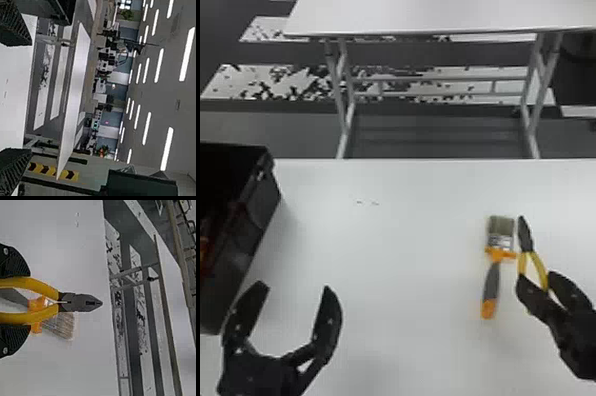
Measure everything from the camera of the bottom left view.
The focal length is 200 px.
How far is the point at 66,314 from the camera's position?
385mm

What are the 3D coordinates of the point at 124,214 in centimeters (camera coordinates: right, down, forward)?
(41.5, -133.2, 315.6)

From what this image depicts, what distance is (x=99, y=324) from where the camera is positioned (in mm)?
499

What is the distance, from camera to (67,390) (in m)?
0.361

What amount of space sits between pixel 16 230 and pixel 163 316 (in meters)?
3.624

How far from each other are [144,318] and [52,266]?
2.604 meters

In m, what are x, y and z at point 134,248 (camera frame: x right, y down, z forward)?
(0.577, -0.786, 3.183)

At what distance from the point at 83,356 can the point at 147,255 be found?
3500 millimetres

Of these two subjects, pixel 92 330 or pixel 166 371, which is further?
pixel 166 371

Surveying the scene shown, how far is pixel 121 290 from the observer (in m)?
1.918

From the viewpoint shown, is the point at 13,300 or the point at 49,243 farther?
the point at 49,243

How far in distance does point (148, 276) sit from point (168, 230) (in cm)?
358.1

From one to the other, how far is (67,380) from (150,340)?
2648 millimetres

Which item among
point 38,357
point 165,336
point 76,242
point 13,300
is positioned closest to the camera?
point 13,300

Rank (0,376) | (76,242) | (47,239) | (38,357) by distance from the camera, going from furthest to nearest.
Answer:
(76,242)
(47,239)
(38,357)
(0,376)

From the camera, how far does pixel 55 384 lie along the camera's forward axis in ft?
1.113

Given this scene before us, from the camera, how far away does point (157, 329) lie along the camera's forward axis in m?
3.240

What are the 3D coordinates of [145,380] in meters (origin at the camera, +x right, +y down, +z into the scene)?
(0.582, 1.014, 2.445)

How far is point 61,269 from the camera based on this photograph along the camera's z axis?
425 millimetres

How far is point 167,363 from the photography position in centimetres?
326.7

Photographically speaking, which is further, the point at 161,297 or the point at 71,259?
the point at 161,297

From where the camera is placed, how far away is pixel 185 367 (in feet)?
3.724

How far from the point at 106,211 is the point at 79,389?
2.564 m
